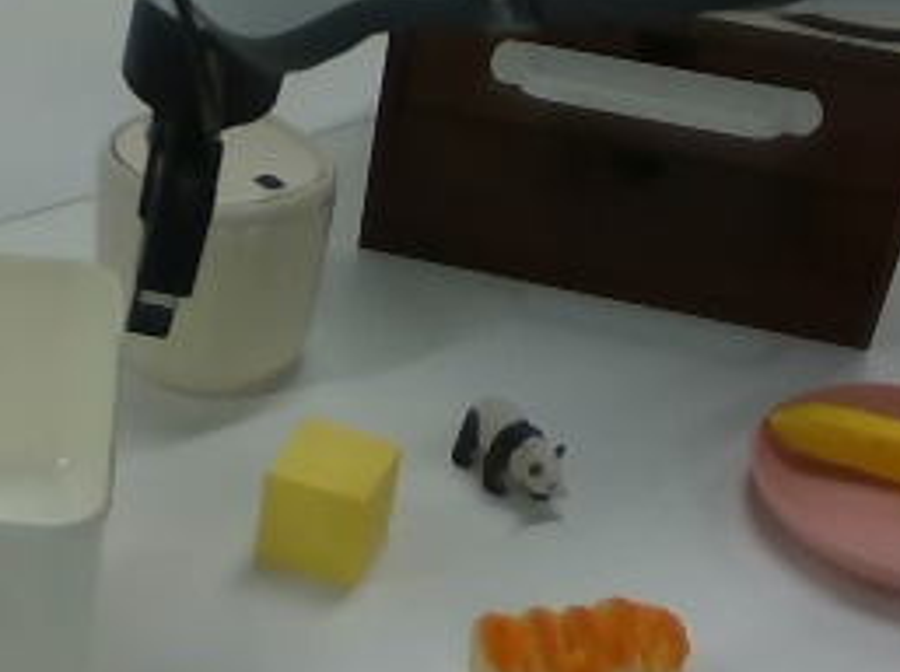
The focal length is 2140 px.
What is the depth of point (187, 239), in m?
0.958
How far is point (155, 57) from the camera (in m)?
0.946
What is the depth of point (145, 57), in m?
0.951
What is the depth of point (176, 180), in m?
0.946
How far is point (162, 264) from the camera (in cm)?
97.8
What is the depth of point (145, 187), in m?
0.987
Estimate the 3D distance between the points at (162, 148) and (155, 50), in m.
0.055
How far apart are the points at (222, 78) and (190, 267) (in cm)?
8.7
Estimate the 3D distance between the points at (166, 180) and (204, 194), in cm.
1.8
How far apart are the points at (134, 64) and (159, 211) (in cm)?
6.8
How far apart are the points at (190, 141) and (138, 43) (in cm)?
5.0
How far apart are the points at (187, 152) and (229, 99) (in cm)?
3.5
